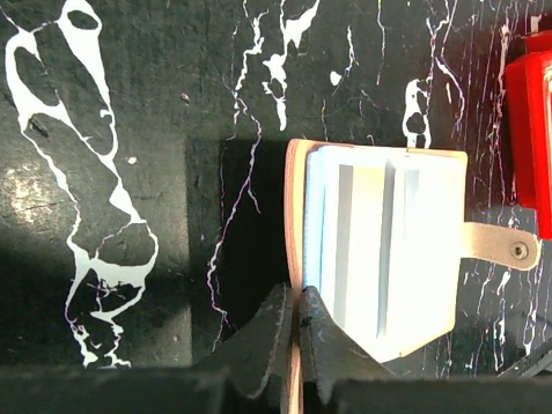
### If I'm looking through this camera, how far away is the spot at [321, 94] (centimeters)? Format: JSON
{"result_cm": 18.1}

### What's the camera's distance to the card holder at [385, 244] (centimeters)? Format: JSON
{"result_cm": 18.6}

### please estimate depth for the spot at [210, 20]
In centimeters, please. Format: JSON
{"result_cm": 14.7}

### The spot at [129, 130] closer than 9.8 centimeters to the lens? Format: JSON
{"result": false}

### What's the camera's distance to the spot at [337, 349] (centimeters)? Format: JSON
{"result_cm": 8.7}

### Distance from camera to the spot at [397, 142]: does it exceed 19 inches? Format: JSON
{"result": false}

